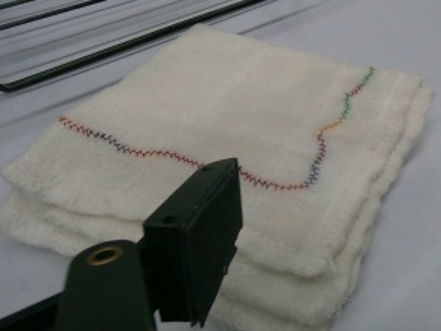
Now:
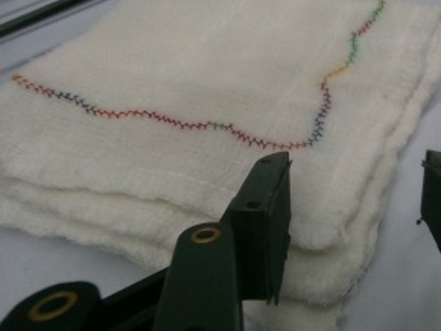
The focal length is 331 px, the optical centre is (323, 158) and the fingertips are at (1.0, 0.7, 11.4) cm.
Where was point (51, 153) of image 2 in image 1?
[84, 184]
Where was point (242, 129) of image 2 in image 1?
[249, 171]
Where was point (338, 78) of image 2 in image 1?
[332, 131]
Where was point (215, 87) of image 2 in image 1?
[226, 133]
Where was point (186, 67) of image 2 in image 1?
[202, 115]
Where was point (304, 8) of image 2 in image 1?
[307, 70]
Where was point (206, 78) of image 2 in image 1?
[219, 125]
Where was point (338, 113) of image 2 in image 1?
[331, 160]
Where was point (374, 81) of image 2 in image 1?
[363, 135]
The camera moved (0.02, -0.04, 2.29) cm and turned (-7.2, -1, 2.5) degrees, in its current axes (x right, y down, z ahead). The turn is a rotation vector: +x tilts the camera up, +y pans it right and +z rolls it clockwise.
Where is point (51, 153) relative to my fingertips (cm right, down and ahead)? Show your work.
In image 1: (84, 184)
Lens distortion: small
With the camera's turn undone = (84, 184) rotated by (7.2, 1, -2.5) degrees = (94, 152)
Disparity in x = 94 - 51 = 43 px
Pixels from centre = 94 - 323 = -229 px
Depth = (focal length * move right - pixels from centre * move ahead) / disparity = (331 * 0.02 - (-229) * 2.29) / 43 = (6.62 - (-524.41)) / 43 = 531.03 / 43 = 12.3 cm
Right of the camera = (x - centre x) * depth / focal length = (51 - 323) * 12.3 / 331 = -10.1 cm
Down from the camera = (y - centre y) * depth / focal length = (153 - 158) * 12.3 / 331 = -0.2 cm
Offset = (right, down, depth) - fingertips = (-10.1, -0.2, 12.3) - (1.0, 0.7, 11.4) = (-11.1, -0.9, 0.9) cm
Would closing now pinch that exact spot? no
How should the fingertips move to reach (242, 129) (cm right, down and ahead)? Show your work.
In image 1: (249, 171)
Lens distortion: small
With the camera's turn undone = (249, 171) rotated by (7.2, 1, -2.5) degrees = (255, 132)
Disparity in x = 255 - 242 = 13 px
Pixels from centre = 255 - 323 = -68 px
Depth = (focal length * move right - pixels from centre * move ahead) / disparity = (331 * 0.02 - (-68) * 2.29) / 13 = (6.62 - (-155.72)) / 13 = 162.34 / 13 = 12.5 cm
Right of the camera = (x - centre x) * depth / focal length = (242 - 323) * 12.5 / 331 = -3.1 cm
Down from the camera = (y - centre y) * depth / focal length = (129 - 158) * 12.5 / 331 = -1.1 cm
Offset = (right, down, depth) - fingertips = (-3.1, -1.1, 12.5) - (1.0, 0.7, 11.4) = (-4.1, -1.8, 1.1) cm
Would closing now pinch that exact spot? no
